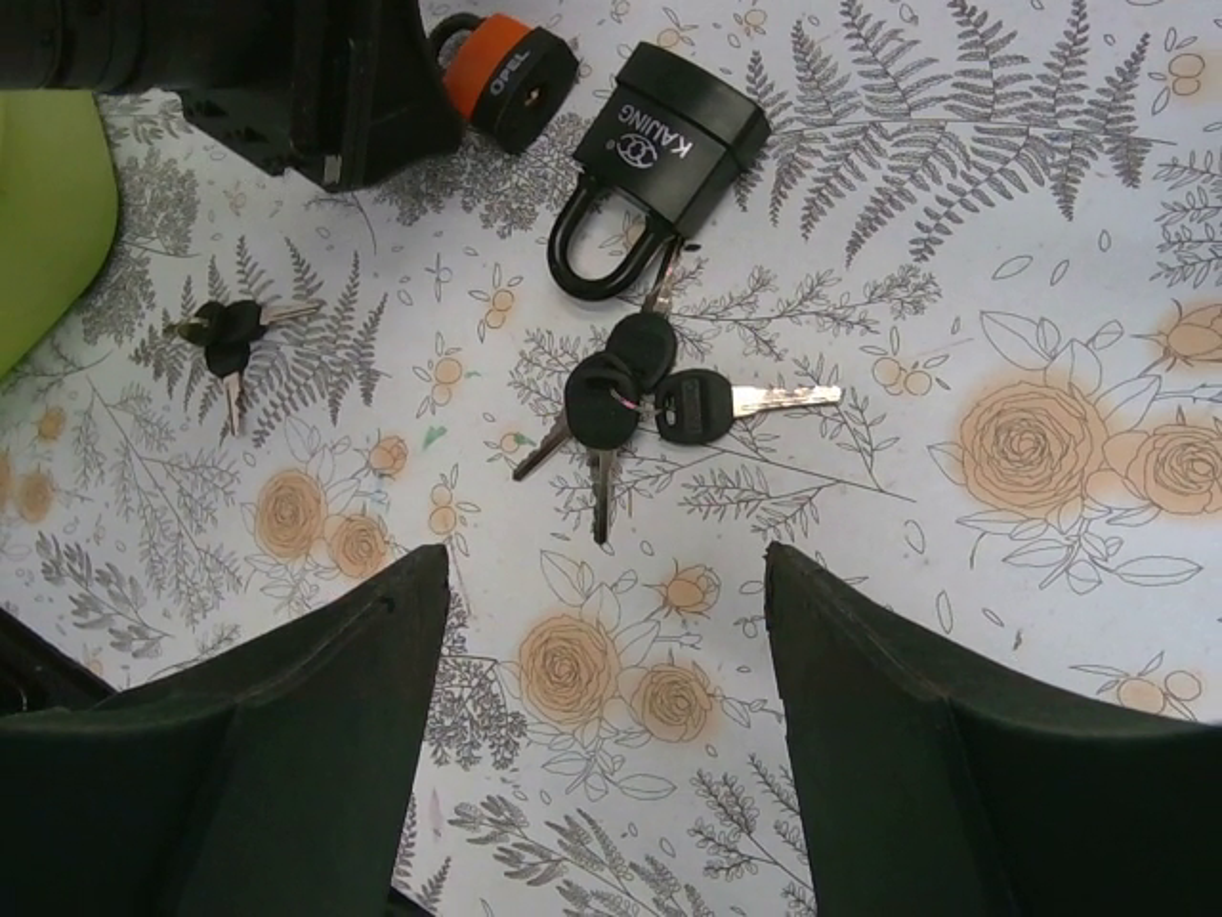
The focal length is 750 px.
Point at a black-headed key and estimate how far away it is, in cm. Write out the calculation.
Location: (697, 405)
Opposite edges: (655, 406), (821, 406)
Apparent size = 821 − 655 = 166 px
Physical size ≈ 5.7 cm
Distance = focal length × physical size ÷ apparent size = 750 × 5.7 ÷ 166 = 25.8 cm
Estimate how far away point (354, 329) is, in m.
0.328
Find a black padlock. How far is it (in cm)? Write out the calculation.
Location: (673, 138)
Opposite edges: (573, 295), (713, 75)
Apparent size = √((713 − 573)² + (295 − 75)²) = 261 px
Physical size ≈ 8.8 cm
Distance = focal length × physical size ÷ apparent size = 750 × 8.8 ÷ 261 = 25.3 cm
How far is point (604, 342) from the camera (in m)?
0.285
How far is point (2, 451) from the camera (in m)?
0.407
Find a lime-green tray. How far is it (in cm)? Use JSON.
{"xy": [58, 170], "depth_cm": 34.9}
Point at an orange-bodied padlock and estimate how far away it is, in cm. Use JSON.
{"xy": [510, 75], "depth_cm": 28.4}
